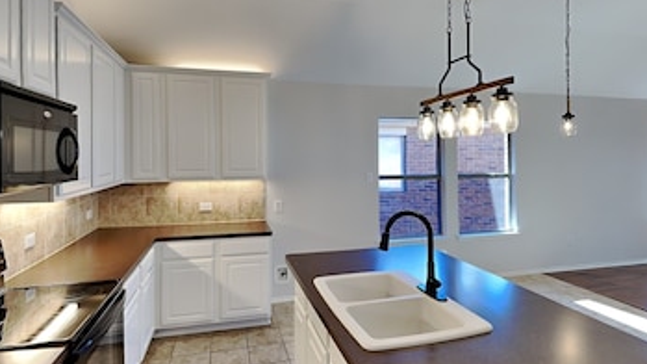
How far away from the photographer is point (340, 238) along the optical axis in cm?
468

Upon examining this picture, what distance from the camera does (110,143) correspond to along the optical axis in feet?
10.1

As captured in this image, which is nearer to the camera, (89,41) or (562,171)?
(89,41)

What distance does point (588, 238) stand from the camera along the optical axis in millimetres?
5723

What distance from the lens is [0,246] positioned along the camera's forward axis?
2089mm

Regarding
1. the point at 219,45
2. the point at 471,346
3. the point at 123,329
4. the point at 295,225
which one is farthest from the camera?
the point at 295,225

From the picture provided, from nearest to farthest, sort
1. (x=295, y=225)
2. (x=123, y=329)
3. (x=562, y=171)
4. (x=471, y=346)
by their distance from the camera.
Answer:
(x=471, y=346) → (x=123, y=329) → (x=295, y=225) → (x=562, y=171)

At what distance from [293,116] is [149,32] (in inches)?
63.7

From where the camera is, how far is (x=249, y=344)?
135 inches

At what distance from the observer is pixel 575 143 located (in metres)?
5.62

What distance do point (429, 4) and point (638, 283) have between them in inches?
170

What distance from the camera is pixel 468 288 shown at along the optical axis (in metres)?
1.94

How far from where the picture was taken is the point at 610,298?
449 centimetres

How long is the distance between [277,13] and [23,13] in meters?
2.01

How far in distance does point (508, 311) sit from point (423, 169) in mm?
3544

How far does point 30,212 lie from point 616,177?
6799 mm

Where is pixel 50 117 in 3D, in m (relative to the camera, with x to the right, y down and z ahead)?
(-1.18, -0.28, 1.81)

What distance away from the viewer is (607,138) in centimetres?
574

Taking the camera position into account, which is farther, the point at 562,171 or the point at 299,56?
the point at 562,171

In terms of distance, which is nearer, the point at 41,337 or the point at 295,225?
the point at 41,337

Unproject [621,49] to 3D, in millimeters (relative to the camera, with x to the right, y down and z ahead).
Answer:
(3495, -1547, 4740)

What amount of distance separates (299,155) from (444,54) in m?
1.88

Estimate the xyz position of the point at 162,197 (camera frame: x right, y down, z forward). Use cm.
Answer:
(-156, 15, 402)
